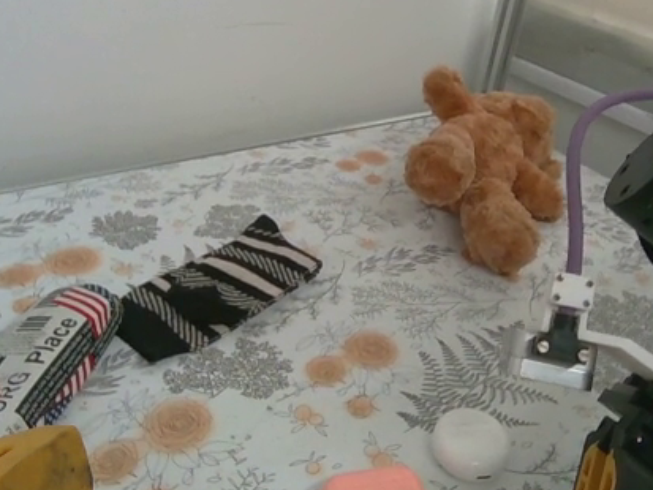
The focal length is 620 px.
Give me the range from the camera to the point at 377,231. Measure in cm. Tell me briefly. I'd estimate 60.7 cm.
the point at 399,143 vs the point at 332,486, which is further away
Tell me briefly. The point at 399,143, by depth.
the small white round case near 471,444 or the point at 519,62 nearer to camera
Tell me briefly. The small white round case near 471,444 is closer.
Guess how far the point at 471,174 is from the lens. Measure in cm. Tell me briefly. Depth: 54.3 cm.
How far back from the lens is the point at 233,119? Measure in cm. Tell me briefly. Estimated at 76.5 cm.
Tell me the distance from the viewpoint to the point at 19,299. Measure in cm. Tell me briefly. Roughly 47.9 cm.
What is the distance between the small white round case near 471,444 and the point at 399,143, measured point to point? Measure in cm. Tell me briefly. 48.1 cm or so.
